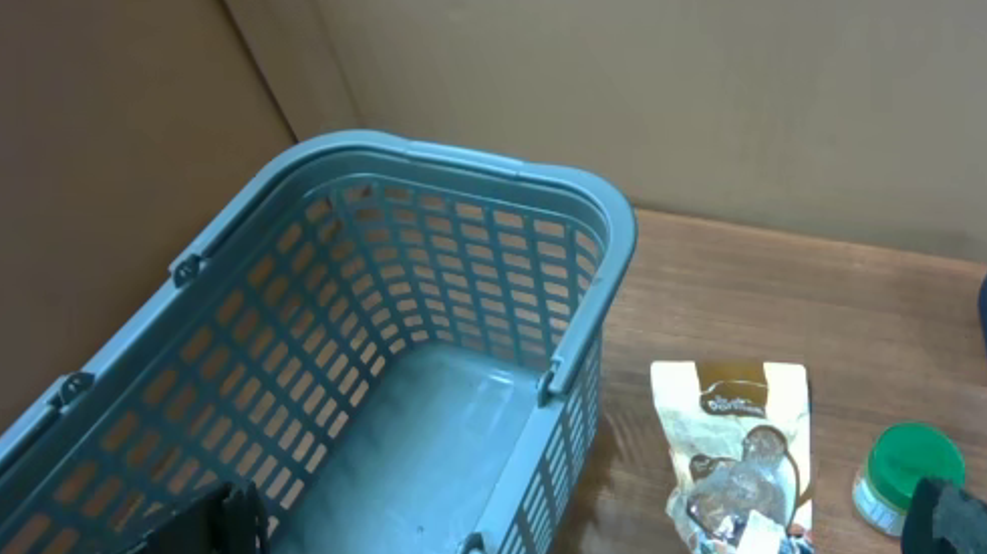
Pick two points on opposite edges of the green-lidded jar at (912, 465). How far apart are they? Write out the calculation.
True size ≈ 9.5 cm
Opposite edges: (859, 509), (948, 437)
Size in the image = √((948 - 859)² + (509 - 437)²) = 114 px
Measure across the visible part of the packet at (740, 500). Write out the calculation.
True size ≈ 13.2 cm
Opposite edges: (666, 505), (809, 497)
Size in the image = √((809 - 666)² + (505 - 497)²) = 143 px
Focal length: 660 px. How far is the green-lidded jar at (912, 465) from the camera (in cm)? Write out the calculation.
Distance = focal length · true size / size in the image = 660 · 9.5 / 114 = 55.0 cm
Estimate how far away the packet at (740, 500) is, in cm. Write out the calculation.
Distance = focal length · true size / size in the image = 660 · 13.2 / 143 = 60.9 cm
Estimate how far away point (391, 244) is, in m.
0.589
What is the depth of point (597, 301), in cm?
38.9
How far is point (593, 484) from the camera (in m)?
0.609
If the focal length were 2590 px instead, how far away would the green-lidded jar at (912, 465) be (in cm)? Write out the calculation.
Distance = focal length · true size / size in the image = 2590 · 9.5 / 114 = 215.8 cm
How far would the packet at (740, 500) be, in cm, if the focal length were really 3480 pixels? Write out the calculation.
Distance = focal length · true size / size in the image = 3480 · 13.2 / 143 = 321.2 cm
